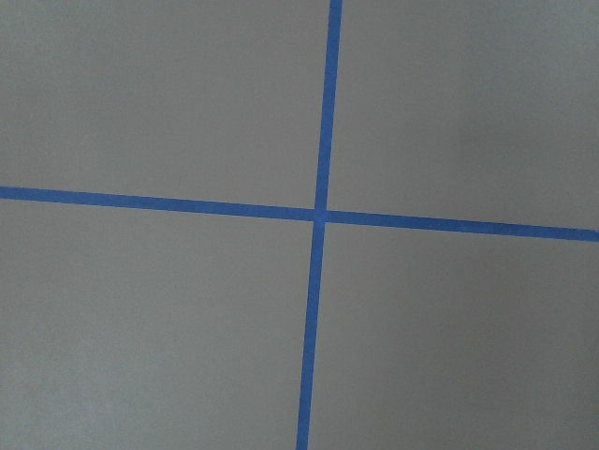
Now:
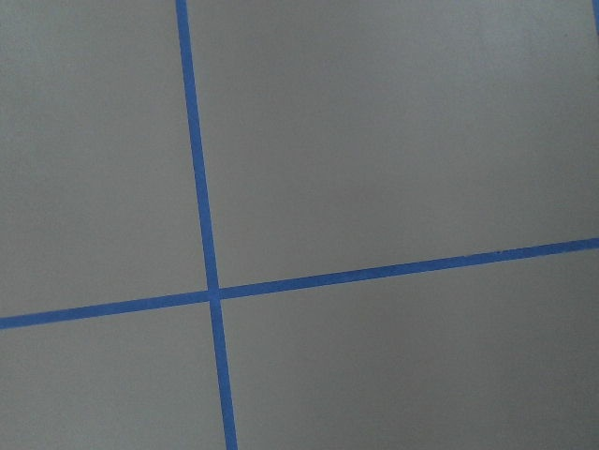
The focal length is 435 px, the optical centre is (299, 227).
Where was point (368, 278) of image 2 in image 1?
[485, 233]
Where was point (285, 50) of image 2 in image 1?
out of view
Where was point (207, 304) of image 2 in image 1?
[311, 223]
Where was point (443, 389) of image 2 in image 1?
[533, 362]
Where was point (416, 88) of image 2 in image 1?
[592, 32]
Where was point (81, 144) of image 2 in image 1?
[208, 21]
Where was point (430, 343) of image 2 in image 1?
[533, 313]
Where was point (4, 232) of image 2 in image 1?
[110, 103]
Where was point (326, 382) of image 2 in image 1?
[415, 329]
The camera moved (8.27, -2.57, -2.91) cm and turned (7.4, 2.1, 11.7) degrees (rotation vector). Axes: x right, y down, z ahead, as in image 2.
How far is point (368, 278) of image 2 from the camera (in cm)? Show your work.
In image 1: (485, 233)
Lens distortion: small
Corrected for the turn = (485, 233) rotated by (-7.4, -2.1, -11.7) degrees = (470, 253)
Shift in x = 470 - 368 = 102 px
Pixels from centre = 470 - 299 = 171 px
Depth = (focal length * move right - pixels from centre * move ahead) / shift = (435 * 8.27 - 171 * (-2.91)) / 102 = (3597.45 - (-497.61)) / 102 = 4095.06 / 102 = 40.1 cm
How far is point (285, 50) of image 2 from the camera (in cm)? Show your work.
In image 1: out of view, so can't triangulate
Depth by eye: about 40.4 cm
